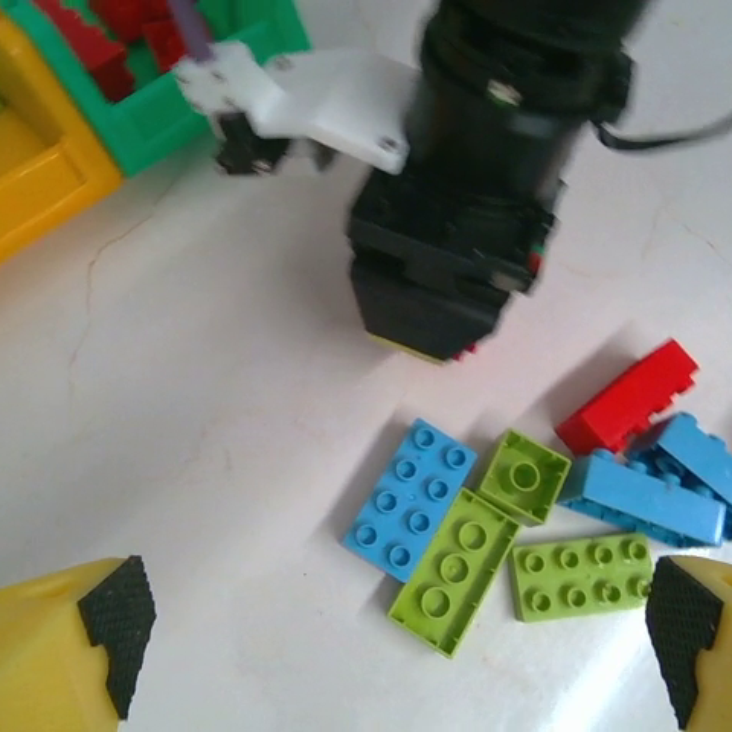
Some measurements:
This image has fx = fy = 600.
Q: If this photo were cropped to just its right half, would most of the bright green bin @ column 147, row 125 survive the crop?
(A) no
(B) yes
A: (A) no
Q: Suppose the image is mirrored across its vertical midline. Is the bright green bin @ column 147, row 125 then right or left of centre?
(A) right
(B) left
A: (A) right
